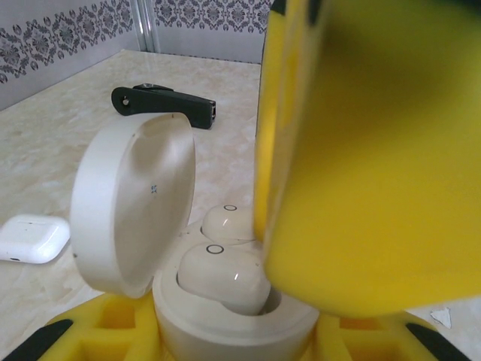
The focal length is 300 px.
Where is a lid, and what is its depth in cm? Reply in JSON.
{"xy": [146, 197], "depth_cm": 7.4}
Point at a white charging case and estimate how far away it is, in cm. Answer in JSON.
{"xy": [131, 237], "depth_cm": 6.4}
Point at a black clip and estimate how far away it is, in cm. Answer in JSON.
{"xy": [146, 98], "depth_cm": 41.7}
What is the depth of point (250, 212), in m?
0.090
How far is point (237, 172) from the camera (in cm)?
33.8
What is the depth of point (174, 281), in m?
0.064
